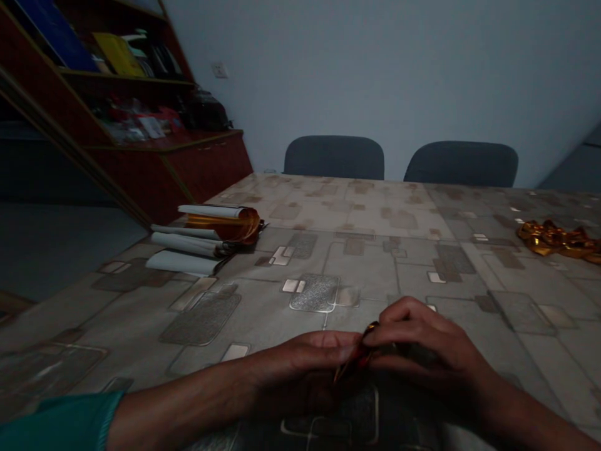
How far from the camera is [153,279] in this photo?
0.382 m

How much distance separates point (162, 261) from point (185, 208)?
13.6cm

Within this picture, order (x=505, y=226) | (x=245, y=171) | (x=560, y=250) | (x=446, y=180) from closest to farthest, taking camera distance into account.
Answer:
1. (x=560, y=250)
2. (x=505, y=226)
3. (x=446, y=180)
4. (x=245, y=171)

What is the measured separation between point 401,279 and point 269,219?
346 millimetres

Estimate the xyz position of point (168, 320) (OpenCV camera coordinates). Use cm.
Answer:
(-16.9, 16.7, 31.1)

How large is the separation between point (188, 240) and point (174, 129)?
158.2cm

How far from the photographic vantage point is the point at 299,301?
11.82 inches

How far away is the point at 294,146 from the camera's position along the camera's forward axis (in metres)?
0.791

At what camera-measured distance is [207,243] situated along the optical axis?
1.177 ft

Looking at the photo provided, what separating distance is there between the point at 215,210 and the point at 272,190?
0.266 metres

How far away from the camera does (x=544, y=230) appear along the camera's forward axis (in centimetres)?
32.5

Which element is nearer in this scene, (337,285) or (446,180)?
(337,285)

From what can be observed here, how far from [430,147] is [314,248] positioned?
2.088 feet

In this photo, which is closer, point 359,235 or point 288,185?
point 359,235

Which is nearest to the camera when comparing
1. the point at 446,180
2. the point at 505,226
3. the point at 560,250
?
the point at 560,250

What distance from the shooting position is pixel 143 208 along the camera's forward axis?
4.664ft

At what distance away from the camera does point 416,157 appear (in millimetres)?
644

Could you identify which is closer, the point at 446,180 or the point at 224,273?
the point at 224,273

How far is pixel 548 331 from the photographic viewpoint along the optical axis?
200 mm

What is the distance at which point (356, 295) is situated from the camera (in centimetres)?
29.2

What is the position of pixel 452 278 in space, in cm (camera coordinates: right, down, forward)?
(25.7, 12.2, 29.1)

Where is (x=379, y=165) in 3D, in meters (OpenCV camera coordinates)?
(0.311, -0.317, 0.731)

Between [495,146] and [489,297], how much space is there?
0.713 meters
